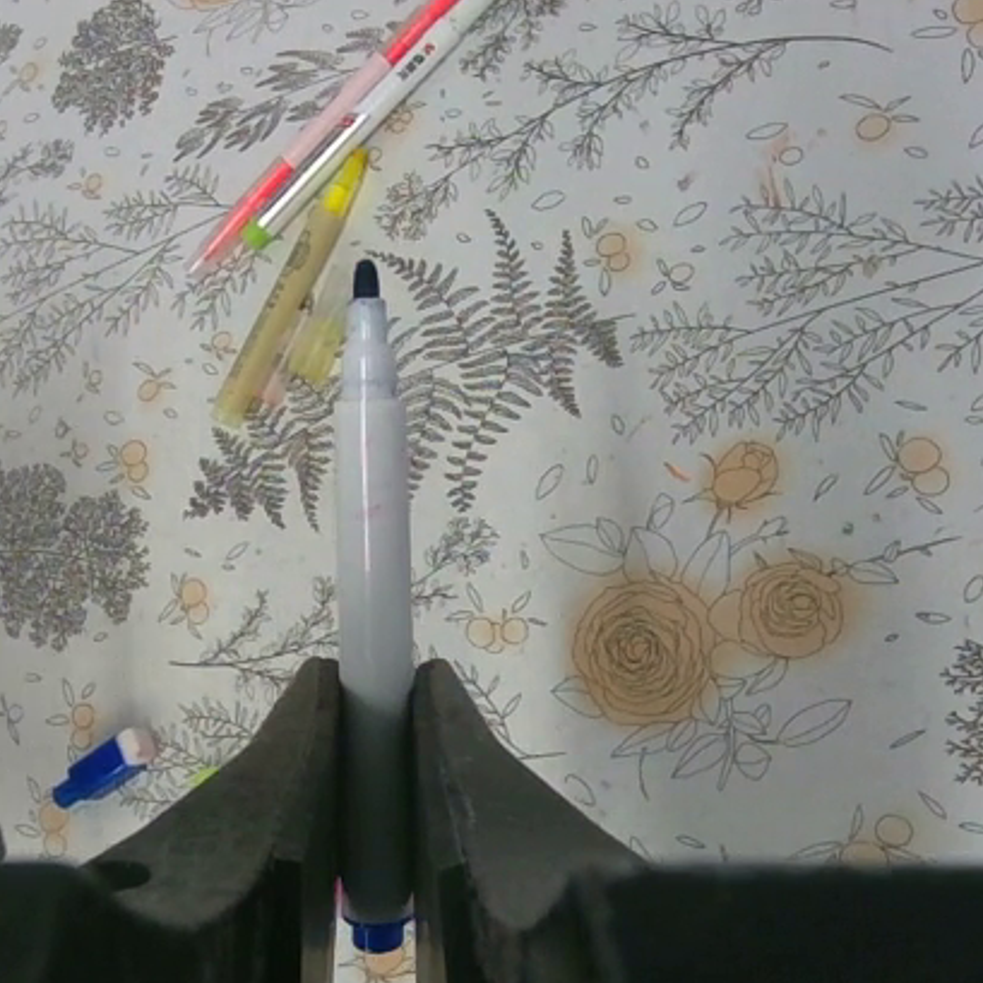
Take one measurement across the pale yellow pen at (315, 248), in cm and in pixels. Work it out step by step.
Actual span ≈ 10.6 cm
Edges: (224, 424), (365, 153)
Span in the image = sqrt((365 - 224)^2 + (424 - 153)^2) = 305 px
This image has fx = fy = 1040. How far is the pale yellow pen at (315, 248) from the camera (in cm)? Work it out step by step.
Depth = focal length * actual span / span in the image = 1040 * 10.6 / 305 = 36.1 cm
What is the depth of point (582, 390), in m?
0.315
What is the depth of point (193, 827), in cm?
8.6
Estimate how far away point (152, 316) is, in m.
0.387
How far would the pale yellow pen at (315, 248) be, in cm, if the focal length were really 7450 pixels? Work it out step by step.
Depth = focal length * actual span / span in the image = 7450 * 10.6 / 305 = 258.9 cm
